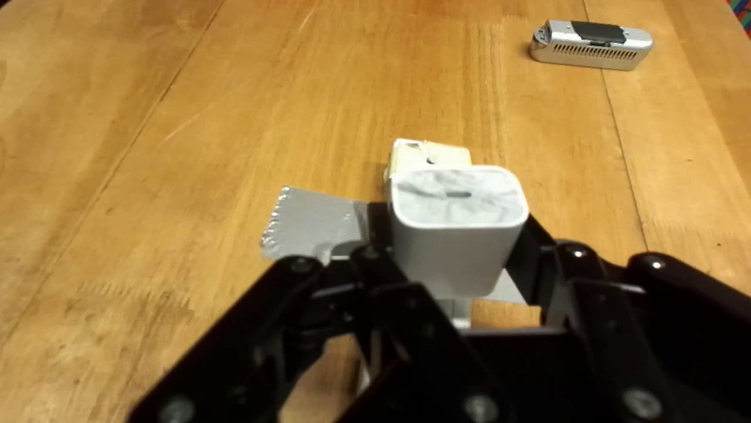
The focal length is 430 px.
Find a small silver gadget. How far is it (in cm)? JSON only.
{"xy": [595, 53], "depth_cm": 32.9}
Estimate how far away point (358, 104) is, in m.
0.30
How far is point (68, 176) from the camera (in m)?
0.24
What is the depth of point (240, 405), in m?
0.08
